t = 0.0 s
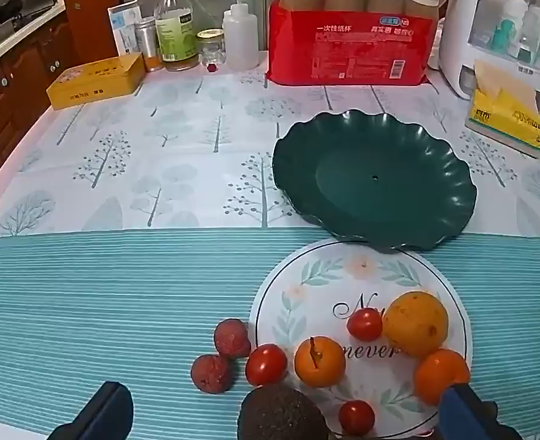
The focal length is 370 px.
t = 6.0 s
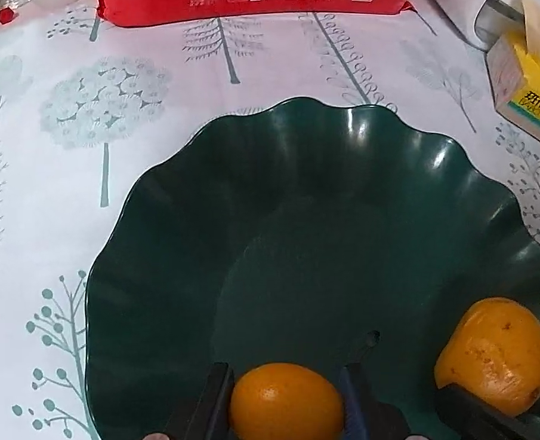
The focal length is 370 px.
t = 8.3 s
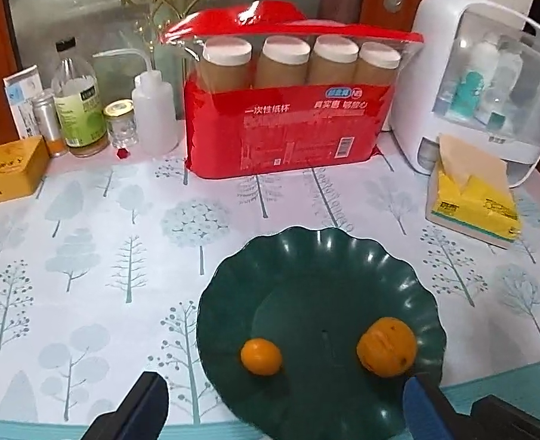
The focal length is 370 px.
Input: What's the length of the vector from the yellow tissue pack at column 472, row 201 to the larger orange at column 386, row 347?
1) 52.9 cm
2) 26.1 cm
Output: 2) 26.1 cm
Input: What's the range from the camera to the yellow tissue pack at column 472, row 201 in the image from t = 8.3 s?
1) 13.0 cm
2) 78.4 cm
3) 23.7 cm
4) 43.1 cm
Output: 4) 43.1 cm
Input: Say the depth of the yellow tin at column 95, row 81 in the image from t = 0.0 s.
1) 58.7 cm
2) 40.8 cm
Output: 1) 58.7 cm
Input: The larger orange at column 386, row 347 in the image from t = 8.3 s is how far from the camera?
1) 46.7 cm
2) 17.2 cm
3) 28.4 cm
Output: 3) 28.4 cm
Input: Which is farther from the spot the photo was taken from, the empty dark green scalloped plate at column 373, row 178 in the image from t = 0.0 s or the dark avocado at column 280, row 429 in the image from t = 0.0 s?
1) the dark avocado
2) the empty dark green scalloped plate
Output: 2) the empty dark green scalloped plate
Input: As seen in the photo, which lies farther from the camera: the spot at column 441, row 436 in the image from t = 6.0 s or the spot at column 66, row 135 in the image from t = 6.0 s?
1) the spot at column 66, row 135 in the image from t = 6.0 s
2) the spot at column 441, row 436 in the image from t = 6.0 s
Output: 1) the spot at column 66, row 135 in the image from t = 6.0 s
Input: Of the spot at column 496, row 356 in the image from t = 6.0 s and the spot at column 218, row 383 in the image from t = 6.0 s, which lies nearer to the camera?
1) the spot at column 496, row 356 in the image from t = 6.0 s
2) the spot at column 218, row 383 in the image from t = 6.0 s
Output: 2) the spot at column 218, row 383 in the image from t = 6.0 s
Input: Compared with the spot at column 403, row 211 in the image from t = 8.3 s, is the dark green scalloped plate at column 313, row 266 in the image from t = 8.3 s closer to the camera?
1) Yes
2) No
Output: 1) Yes
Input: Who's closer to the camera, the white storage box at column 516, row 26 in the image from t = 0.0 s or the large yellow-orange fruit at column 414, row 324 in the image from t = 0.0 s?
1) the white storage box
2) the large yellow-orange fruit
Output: 2) the large yellow-orange fruit
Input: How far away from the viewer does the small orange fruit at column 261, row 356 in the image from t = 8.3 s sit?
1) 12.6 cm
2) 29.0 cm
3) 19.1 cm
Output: 2) 29.0 cm
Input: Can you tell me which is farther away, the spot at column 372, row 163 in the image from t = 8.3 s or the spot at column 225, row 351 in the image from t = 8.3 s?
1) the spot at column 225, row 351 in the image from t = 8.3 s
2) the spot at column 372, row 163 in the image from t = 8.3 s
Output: 2) the spot at column 372, row 163 in the image from t = 8.3 s
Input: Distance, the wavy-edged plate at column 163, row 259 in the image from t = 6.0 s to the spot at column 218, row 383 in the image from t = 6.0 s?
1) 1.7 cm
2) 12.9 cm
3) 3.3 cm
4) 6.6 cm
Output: 4) 6.6 cm
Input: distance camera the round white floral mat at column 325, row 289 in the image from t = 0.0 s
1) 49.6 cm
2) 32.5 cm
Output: 2) 32.5 cm
